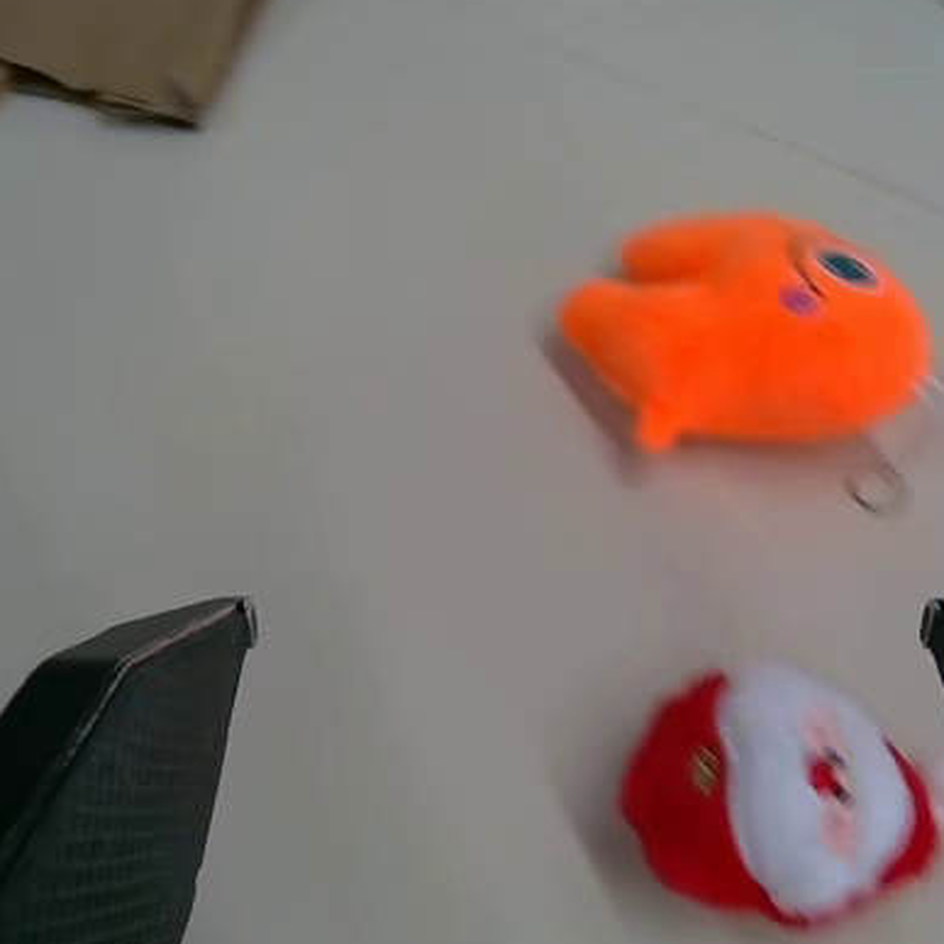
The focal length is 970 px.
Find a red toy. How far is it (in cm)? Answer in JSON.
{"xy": [786, 803], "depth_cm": 19.3}
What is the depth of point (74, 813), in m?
0.064
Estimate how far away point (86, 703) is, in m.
0.069
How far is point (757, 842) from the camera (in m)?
0.193
